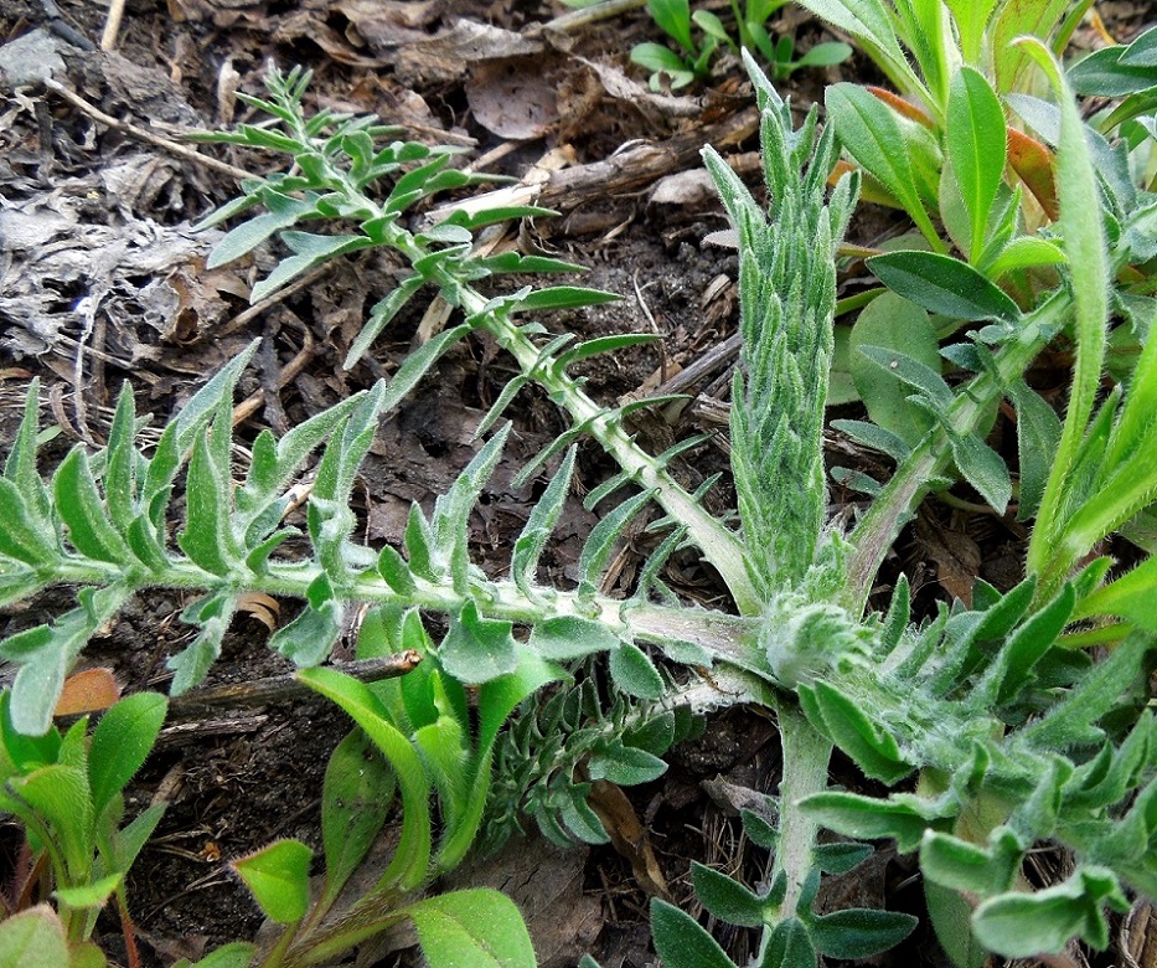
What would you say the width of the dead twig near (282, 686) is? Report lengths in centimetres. 0.4 centimeters
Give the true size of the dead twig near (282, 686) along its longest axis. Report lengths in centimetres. 3.8 centimeters
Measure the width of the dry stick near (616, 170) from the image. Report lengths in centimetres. 0.8 centimeters
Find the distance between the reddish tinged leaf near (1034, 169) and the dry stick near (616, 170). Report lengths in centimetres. 8.0 centimeters
